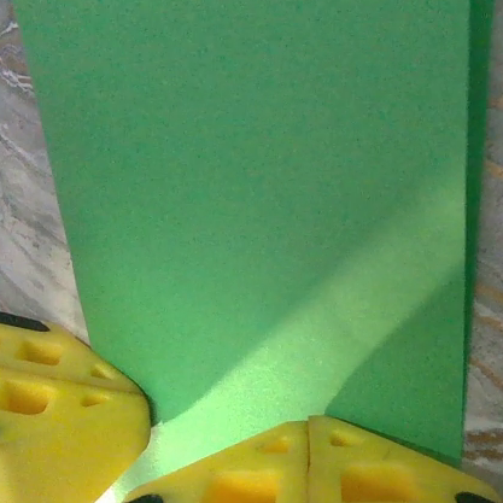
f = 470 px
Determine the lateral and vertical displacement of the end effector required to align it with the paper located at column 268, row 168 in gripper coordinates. 0.007 metres to the left / 0.052 metres up.
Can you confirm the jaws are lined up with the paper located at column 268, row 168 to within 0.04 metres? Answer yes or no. No.
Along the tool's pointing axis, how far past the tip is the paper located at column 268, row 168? 0.013 metres.
